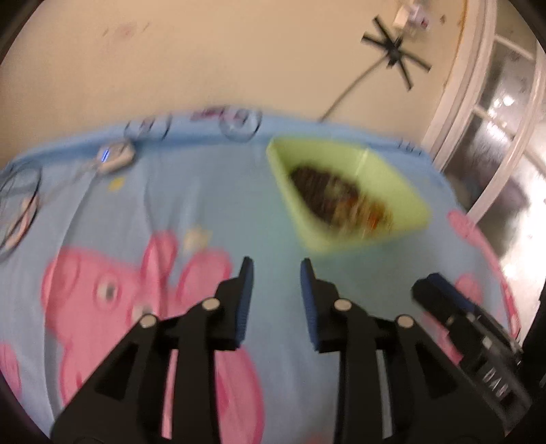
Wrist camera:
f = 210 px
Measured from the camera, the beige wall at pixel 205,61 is 25.4 centimetres away.
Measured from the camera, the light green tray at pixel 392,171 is 25.9 centimetres away.
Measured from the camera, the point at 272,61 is 28.3 centimetres away.
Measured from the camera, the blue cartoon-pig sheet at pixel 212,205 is 22.8 centimetres away.
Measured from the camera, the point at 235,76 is 28.7 centimetres away.
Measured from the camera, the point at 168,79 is 25.4 centimetres away.
